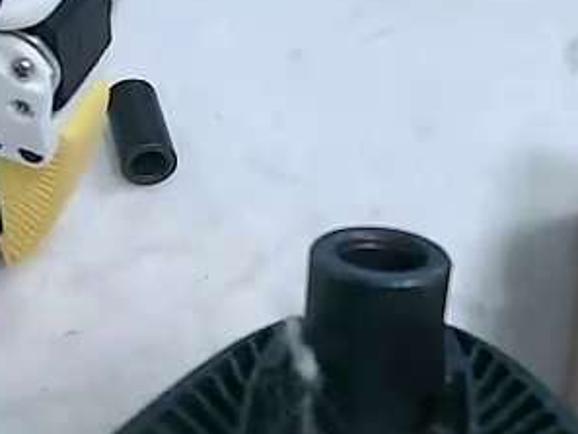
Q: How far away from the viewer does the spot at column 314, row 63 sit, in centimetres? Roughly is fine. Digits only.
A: 33
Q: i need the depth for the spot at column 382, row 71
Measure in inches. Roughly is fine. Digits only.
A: 13
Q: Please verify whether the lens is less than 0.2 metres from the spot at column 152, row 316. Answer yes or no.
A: no
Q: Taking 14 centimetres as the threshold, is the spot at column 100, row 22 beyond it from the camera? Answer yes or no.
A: yes
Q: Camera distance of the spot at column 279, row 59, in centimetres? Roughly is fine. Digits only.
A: 33
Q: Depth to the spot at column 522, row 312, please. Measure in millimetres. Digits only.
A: 258
